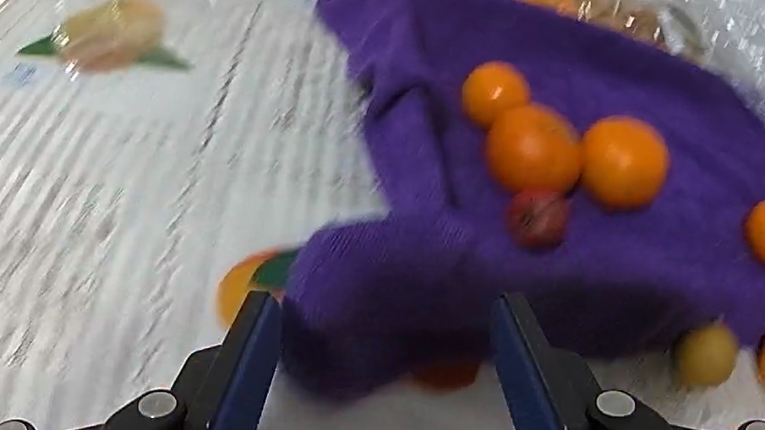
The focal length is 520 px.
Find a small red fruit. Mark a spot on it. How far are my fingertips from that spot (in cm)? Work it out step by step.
Where the fingertips would meet: at (385, 306), depth ≈ 13.1 cm
Small red fruit: at (537, 217), depth ≈ 18.3 cm
Forward = object depth - fingertip depth = 18.3 - 13.1 = 5.2 cm
Right of the fingertips ≈ 5.5 cm
Down from the fingertips ≈ -1.8 cm
Total distance = sqrt(forward^2 + right^2 + down^2) = sqrt(5.2^2 + 5.5^2 + (-1.8)^2) = 7.8 cm
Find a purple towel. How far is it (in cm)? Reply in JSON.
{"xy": [391, 296], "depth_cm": 12.8}
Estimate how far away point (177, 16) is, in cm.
24.7
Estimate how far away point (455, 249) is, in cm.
13.3
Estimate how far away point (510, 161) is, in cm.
19.8
